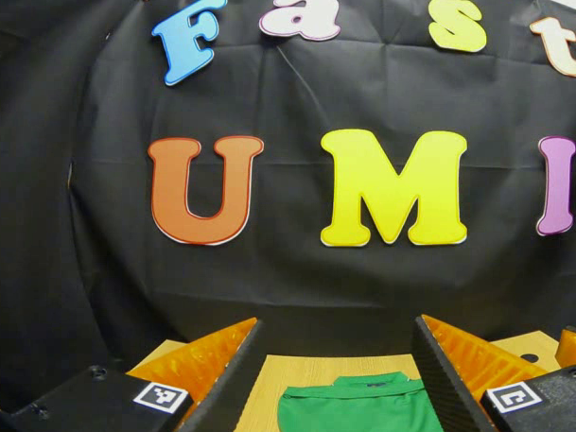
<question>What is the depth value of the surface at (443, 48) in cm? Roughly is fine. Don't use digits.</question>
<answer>fifty-nine centimetres</answer>
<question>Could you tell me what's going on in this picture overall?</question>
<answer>Two gripper fingers with orange pads and black-and-white square markers reach in from the bottom, open over a wooden-looking surface with a piece of green folded fabric on it. Behind them hangs a black cloth decorated with colourful letters, including a big orange U and a yellow M.</answer>
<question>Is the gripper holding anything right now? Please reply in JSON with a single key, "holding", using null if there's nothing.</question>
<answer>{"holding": null}</answer>
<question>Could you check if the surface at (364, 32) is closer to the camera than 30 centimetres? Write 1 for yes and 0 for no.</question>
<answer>0</answer>
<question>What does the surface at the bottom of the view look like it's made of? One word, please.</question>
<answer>Wood</answer>
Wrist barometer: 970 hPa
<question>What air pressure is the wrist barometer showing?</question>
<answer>The wrist barometer is showing 970 hPa.</answer>
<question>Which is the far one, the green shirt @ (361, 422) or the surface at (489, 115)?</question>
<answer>the surface at (489, 115)</answer>
